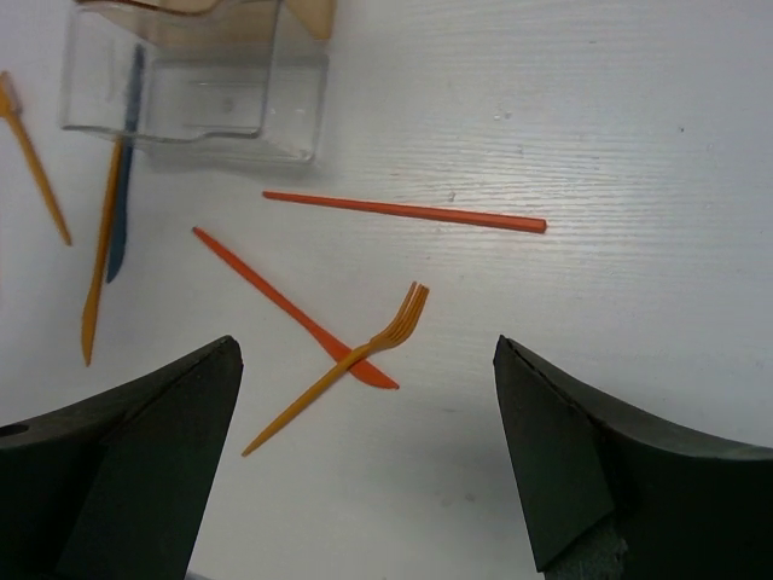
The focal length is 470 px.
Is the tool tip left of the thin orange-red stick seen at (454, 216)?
yes
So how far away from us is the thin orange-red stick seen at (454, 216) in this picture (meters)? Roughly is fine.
0.28 m
